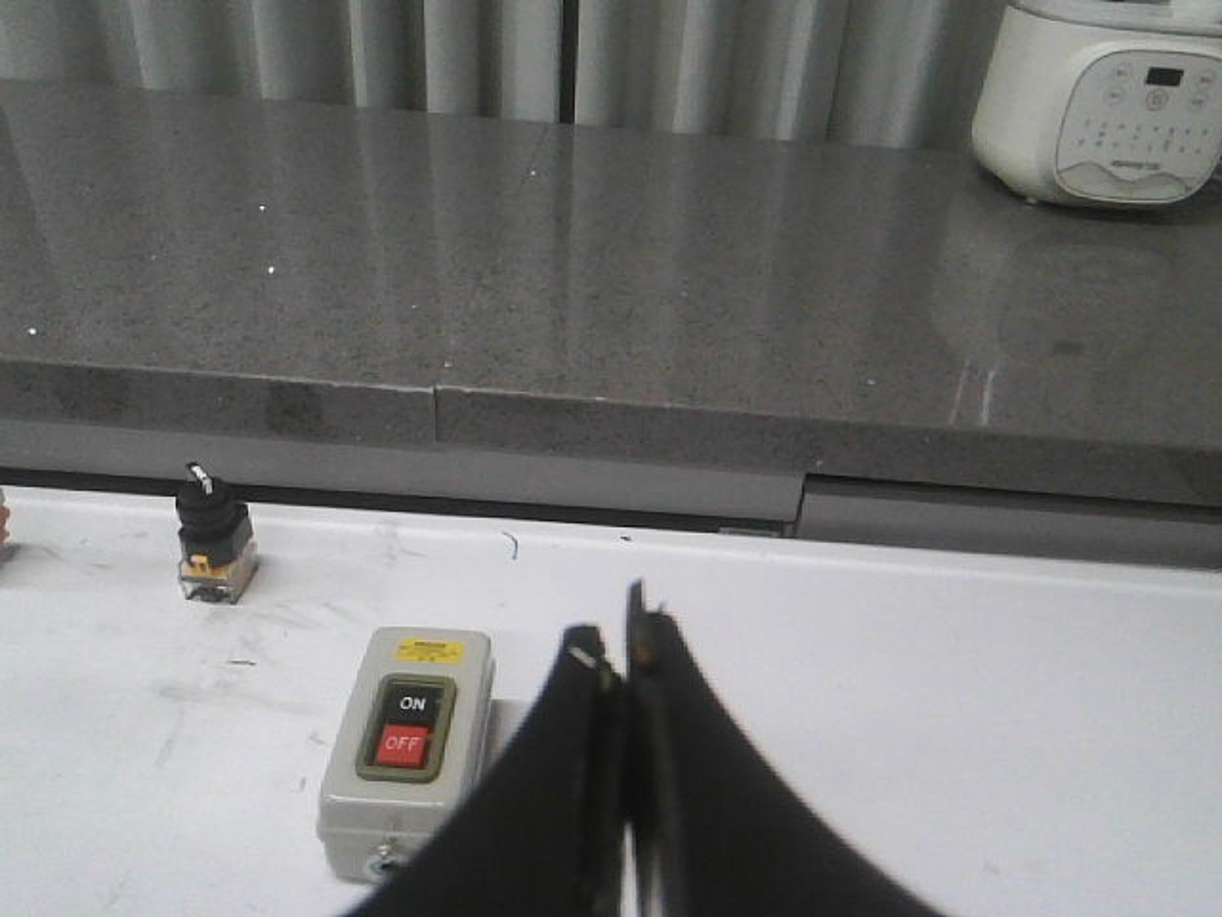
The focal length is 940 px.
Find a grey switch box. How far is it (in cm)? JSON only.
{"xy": [405, 751], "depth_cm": 37.3}
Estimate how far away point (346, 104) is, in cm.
109.2
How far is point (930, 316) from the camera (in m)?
0.66
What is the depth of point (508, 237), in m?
0.74
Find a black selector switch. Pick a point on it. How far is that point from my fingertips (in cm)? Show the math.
Where the fingertips would meet: at (629, 694), depth ≈ 11.7 cm
Black selector switch: at (212, 533), depth ≈ 49.1 cm
Forward = object depth - fingertip depth = 49.1 - 11.7 = 37.4 cm
Right of the fingertips ≈ -20.7 cm
Down from the fingertips ≈ 1.9 cm
Total distance = √(forward² + right² + down²) = √(37.4² + (-20.7)² + 1.9²) = 42.8 cm
